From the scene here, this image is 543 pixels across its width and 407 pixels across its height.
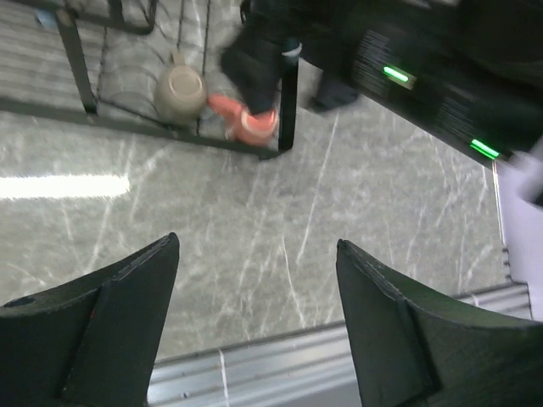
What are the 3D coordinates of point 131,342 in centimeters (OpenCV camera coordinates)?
(-4.3, 4.2, 10.1)

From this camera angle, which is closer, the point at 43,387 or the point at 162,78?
the point at 43,387

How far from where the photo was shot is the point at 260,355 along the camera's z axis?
489 millimetres

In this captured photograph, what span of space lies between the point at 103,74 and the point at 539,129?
18.38 inches

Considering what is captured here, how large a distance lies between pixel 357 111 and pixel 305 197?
7.58 inches

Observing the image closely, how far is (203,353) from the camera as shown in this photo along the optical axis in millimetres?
460

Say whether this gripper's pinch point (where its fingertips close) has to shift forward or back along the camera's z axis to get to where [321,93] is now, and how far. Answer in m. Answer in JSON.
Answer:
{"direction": "forward", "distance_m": 0.064}

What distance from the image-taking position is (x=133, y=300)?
10.3cm

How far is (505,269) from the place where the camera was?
723 millimetres

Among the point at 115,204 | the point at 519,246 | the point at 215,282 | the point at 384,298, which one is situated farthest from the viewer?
the point at 519,246

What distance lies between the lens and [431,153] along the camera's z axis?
25.86 inches

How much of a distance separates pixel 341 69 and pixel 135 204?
33.6cm

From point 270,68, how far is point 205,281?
33.9 centimetres

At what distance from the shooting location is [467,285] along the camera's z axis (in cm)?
66.9

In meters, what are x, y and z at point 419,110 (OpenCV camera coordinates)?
(0.081, -0.051, 0.178)

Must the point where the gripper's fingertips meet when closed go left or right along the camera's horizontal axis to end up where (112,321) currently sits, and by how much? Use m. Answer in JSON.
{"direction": "left", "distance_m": 0.037}

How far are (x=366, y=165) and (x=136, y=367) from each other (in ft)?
1.789

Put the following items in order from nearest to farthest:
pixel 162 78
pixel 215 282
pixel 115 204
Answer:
pixel 162 78 → pixel 115 204 → pixel 215 282

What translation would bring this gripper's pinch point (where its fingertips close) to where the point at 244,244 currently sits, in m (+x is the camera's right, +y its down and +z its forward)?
(-0.032, 0.040, 0.345)

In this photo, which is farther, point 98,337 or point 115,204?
point 115,204

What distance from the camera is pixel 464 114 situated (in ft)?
0.527

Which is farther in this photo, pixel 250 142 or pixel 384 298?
pixel 250 142

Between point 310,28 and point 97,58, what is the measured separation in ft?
1.146

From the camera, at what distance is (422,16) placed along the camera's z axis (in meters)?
0.167

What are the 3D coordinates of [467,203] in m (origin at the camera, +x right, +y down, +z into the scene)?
(0.412, -0.004, 0.687)

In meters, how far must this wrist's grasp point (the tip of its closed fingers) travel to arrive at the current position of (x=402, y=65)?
0.122

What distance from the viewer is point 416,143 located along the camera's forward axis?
2.109 feet
